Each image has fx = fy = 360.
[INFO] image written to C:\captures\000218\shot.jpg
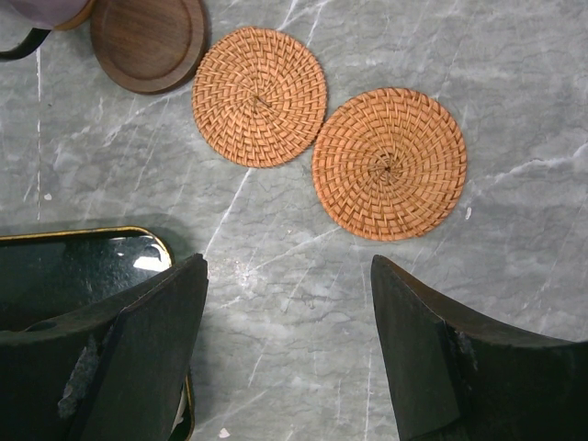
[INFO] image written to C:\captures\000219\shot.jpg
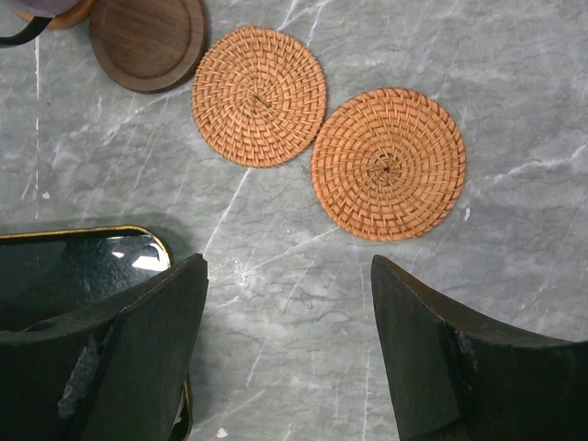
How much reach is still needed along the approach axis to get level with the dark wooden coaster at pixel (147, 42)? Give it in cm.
18.4 cm
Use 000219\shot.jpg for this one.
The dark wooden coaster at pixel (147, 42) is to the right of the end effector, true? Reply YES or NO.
NO
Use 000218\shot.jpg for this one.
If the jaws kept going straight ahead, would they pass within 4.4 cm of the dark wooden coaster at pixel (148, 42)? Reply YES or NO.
NO
